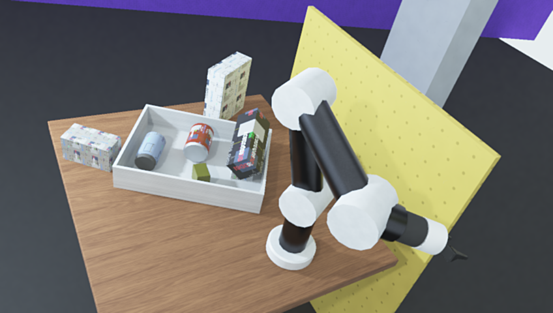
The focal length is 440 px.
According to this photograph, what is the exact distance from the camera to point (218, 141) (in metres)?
1.413

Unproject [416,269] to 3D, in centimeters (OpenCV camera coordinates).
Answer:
(42.0, 34.0, 131.3)

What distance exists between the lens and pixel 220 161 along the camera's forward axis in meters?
1.340

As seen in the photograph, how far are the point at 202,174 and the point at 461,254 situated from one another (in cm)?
68.4

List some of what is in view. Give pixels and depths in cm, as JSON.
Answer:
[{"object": "block", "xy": [201, 173], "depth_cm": 120.6}, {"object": "can", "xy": [198, 142], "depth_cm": 127.2}, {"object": "box", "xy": [248, 144], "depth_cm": 119.4}]

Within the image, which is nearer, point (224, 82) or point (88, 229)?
point (88, 229)

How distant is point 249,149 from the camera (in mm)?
1183

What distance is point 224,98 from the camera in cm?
141.4

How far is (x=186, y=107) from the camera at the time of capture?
1523mm

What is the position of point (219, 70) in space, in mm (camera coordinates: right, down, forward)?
(-177, -267, 1360)

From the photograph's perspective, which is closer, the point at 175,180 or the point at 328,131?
the point at 328,131

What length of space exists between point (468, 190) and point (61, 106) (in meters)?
2.336

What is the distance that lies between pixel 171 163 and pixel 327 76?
60.8 cm

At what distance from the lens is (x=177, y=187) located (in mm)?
1167

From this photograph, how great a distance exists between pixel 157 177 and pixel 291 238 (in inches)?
15.27

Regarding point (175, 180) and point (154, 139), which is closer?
point (175, 180)

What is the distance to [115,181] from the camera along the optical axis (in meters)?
1.167

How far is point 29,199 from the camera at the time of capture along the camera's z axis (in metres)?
2.033
